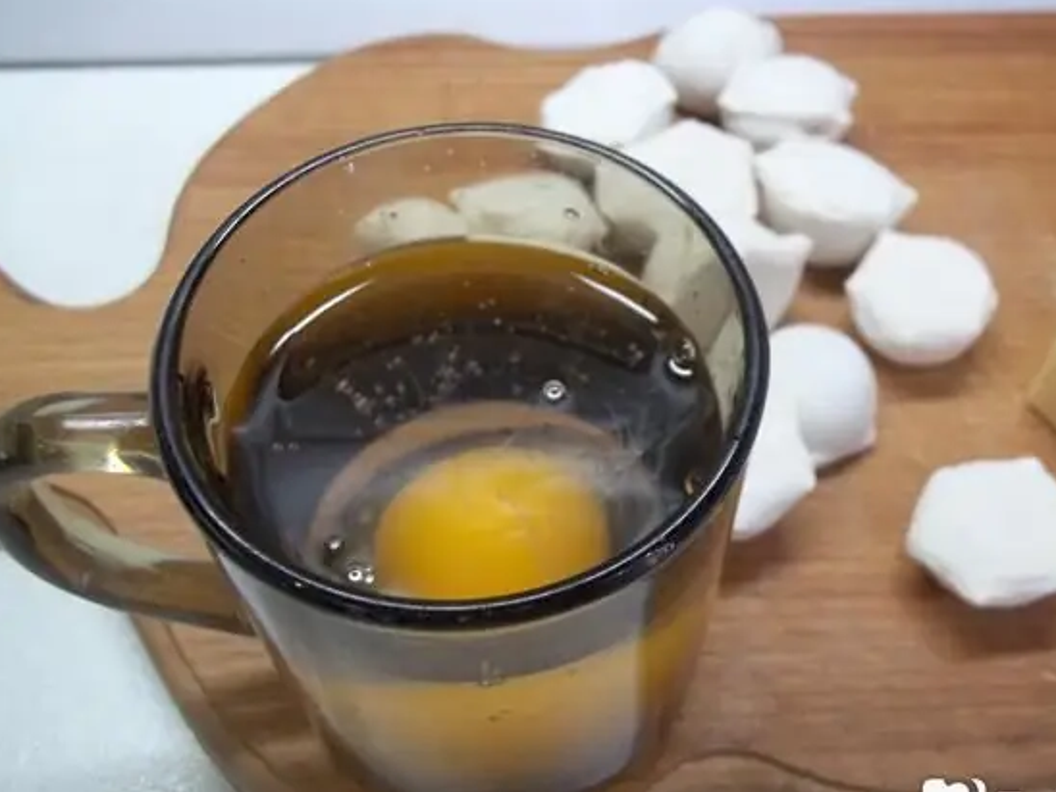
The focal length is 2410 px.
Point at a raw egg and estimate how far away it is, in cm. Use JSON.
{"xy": [490, 527], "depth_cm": 34.4}
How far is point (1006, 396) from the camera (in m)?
0.410
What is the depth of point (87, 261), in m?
0.441
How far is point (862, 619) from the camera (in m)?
0.382
